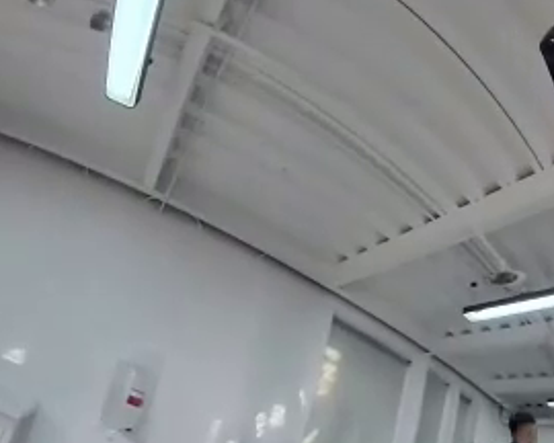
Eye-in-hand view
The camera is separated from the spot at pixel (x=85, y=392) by 6 ft.
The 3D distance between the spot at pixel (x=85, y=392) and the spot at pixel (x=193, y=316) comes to 4 ft.
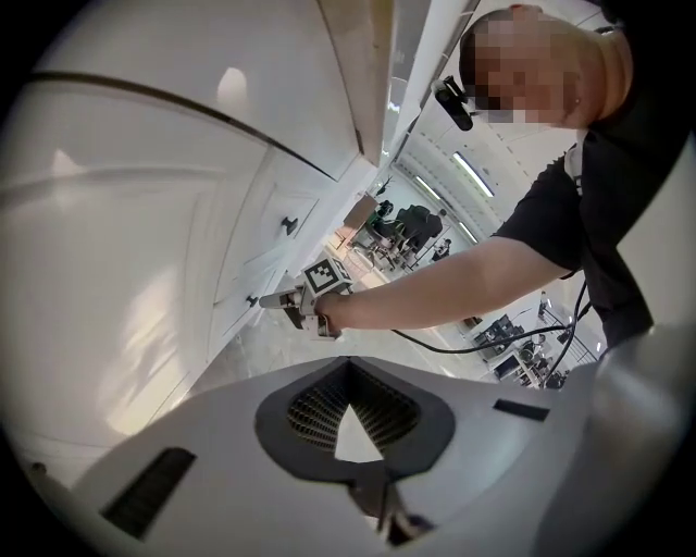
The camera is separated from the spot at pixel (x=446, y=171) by 13 ft.
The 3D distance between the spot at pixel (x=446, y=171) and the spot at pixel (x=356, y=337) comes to 17 ft.
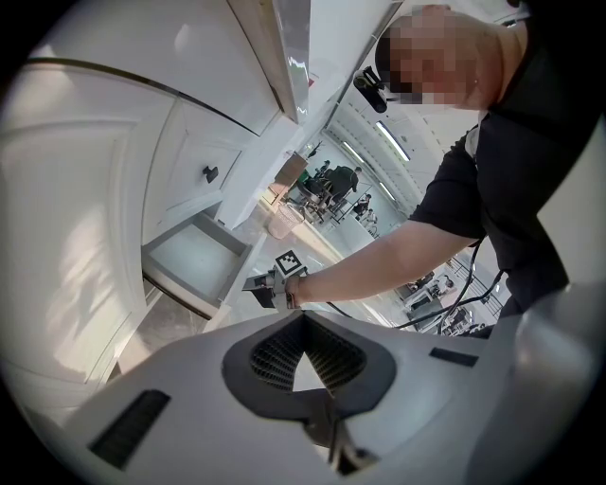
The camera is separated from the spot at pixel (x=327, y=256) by 7 ft.
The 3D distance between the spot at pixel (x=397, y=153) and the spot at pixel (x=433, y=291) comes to 15 ft.
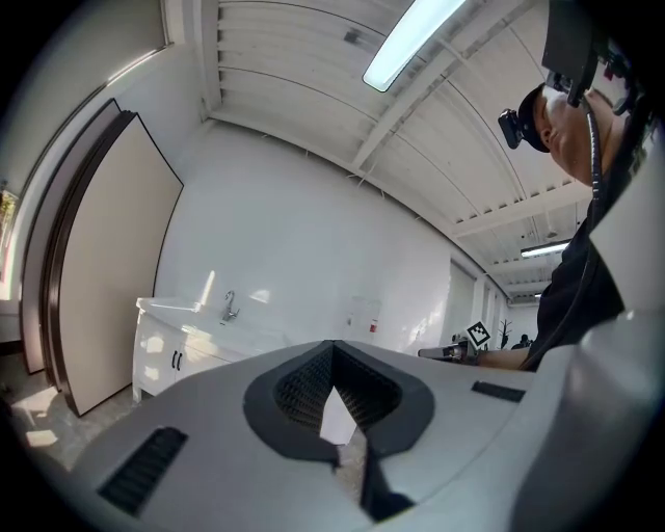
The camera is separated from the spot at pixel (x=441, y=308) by 7 ft.
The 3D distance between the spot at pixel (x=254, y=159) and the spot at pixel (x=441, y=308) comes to 11 ft.
